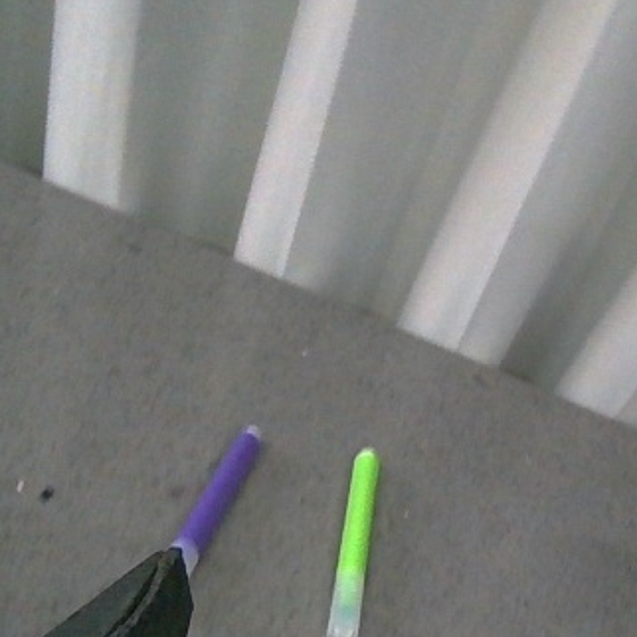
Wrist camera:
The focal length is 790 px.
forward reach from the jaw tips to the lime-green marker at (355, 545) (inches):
10.1
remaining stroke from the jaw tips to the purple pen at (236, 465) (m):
0.295
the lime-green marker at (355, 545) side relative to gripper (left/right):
left
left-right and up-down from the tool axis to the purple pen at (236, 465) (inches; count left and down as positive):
[4.6, 6.9]
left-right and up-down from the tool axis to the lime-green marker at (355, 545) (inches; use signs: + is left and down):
[1.9, 7.9]
